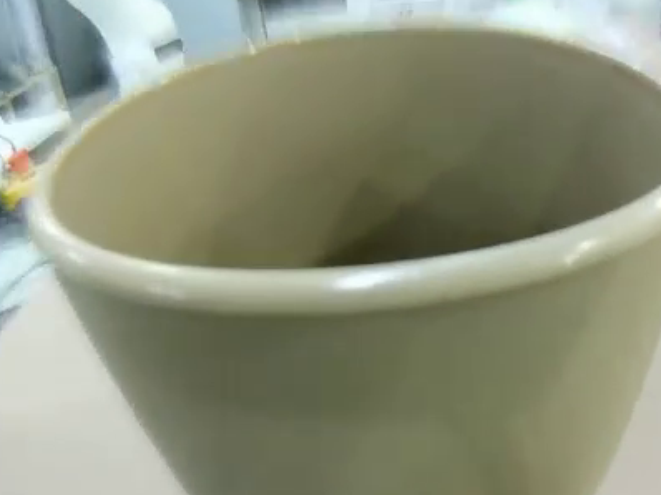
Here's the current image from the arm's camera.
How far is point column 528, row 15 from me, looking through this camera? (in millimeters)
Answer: 538 mm
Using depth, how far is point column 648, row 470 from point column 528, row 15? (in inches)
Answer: 18.4 in
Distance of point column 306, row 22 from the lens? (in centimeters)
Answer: 393.2 cm
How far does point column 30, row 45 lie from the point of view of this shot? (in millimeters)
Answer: 3330 mm
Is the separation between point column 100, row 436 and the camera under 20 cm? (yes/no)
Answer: No
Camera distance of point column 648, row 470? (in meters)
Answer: 0.197 m
